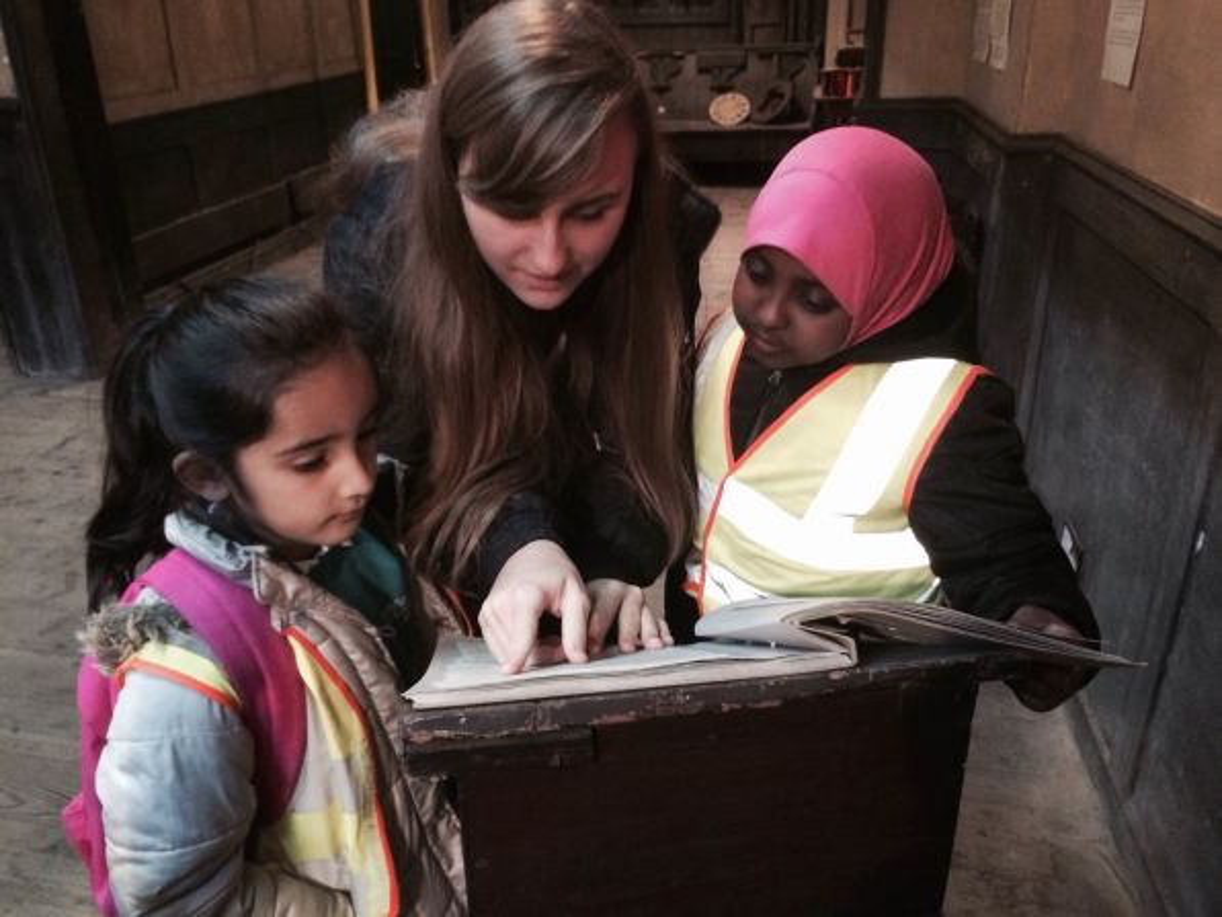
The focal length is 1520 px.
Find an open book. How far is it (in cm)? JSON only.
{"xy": [739, 649], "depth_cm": 116.7}
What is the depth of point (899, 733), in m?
1.184
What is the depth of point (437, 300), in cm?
154.2
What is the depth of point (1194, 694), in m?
1.920
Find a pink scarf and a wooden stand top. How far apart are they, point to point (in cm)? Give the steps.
Pink scarf: pixel (858, 222), depth ~ 144.8 cm
Wooden stand top: pixel (679, 700), depth ~ 111.8 cm
Offset in the image plane ~ 44.4 cm
Depth offset = 144.8 - 111.8 = 33.0 cm
Distance = sqrt(offset in the image plane**2 + depth offset**2) = sqrt(44.4**2 + 33.0**2) = 55.3 cm
